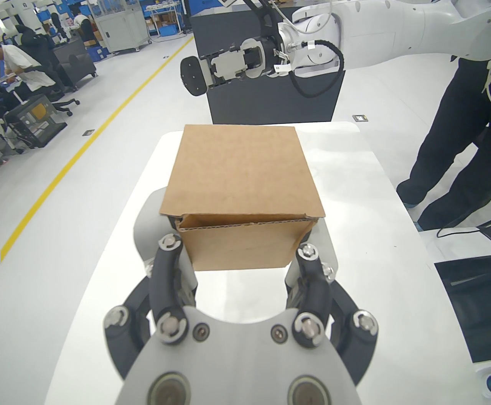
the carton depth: 0.11 m
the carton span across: 0.08 m
